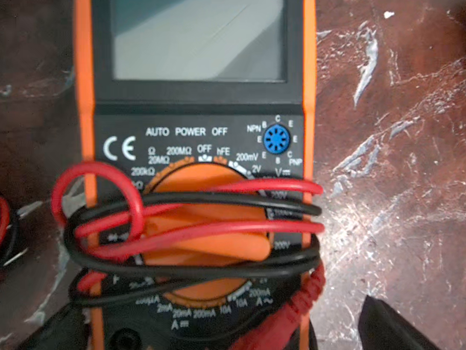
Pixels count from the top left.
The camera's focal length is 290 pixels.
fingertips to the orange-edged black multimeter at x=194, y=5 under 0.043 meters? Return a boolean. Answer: False
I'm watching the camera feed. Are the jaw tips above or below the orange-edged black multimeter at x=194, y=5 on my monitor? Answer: Below
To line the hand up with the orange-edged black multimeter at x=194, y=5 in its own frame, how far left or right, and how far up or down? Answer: 0.009 meters to the left, 0.085 meters up
